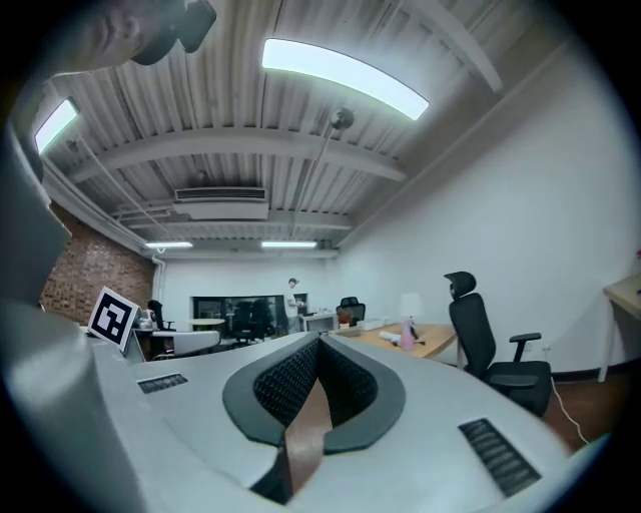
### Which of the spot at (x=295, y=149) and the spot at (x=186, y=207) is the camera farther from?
The spot at (x=186, y=207)

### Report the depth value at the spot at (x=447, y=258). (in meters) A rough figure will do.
2.2 m

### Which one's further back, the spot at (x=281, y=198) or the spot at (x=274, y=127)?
The spot at (x=281, y=198)

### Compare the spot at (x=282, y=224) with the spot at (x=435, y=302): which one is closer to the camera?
The spot at (x=435, y=302)

